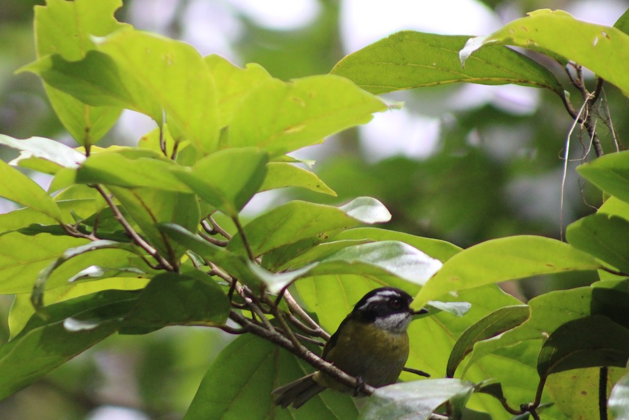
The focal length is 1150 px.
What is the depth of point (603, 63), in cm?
70.9
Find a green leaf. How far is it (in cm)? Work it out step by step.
Location: (436, 63)
Endpoints: (340, 61), (553, 75)
Apparent size = √((553 − 340)² + (75 − 61)²) = 213 px
Physical size ≈ 15.0 cm
Depth = focal length × physical size ÷ apparent size = 1150 × 15.0 ÷ 213 = 81.0 cm
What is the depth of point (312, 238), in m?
0.737
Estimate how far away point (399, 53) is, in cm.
80.5
